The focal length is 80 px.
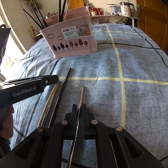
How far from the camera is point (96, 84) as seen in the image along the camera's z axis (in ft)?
0.481

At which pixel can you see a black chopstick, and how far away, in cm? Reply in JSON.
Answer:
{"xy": [63, 88], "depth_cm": 15.8}

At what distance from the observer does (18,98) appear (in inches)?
2.45

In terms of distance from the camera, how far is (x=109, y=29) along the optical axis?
0.325 m

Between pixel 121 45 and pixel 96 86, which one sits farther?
pixel 121 45

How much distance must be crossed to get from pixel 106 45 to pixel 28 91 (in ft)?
0.788

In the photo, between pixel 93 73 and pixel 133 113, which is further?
pixel 93 73

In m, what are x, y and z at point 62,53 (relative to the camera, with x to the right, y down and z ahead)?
(-0.066, -0.096, 0.230)

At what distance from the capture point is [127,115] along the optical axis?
0.100 m

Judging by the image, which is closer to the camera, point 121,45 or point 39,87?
point 39,87

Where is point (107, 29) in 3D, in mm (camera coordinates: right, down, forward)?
(126, -284, 332)

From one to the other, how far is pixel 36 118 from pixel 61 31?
8.44 inches

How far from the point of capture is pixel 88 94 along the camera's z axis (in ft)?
0.453

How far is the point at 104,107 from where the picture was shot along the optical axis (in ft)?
0.385

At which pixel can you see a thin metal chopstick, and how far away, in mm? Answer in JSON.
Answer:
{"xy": [81, 94], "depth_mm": 141}

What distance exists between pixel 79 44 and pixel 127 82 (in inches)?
6.18

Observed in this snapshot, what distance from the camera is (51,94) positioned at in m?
0.155

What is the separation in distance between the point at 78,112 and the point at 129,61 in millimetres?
155

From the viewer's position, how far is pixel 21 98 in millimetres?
66

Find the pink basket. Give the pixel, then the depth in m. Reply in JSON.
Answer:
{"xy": [73, 42], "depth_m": 0.199}
